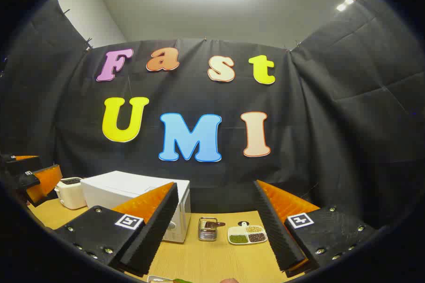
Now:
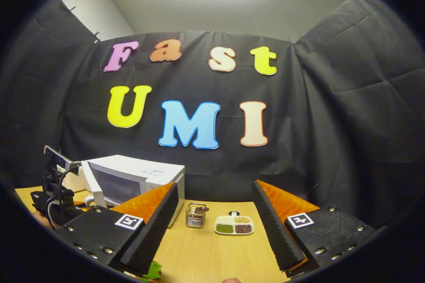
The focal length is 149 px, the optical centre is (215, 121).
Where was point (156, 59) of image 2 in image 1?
[152, 68]
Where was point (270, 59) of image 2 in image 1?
[268, 68]
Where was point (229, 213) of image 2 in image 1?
[239, 224]
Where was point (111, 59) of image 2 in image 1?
[104, 67]
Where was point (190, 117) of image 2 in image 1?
[190, 130]
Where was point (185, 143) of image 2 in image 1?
[187, 157]
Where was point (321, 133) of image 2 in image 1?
[323, 140]
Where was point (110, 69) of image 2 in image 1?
[103, 78]
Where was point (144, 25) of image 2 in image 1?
[137, 32]
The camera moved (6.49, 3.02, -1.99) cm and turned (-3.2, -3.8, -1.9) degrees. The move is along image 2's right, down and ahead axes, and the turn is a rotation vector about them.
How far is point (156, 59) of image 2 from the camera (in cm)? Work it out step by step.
Same point in image 1: (152, 68)
Lens distortion: too large to triangulate
Estimated depth ≈ 90.2 cm
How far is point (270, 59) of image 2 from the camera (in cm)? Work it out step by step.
Same point in image 1: (268, 68)
Lens distortion: too large to triangulate
Estimated depth ≈ 94.4 cm
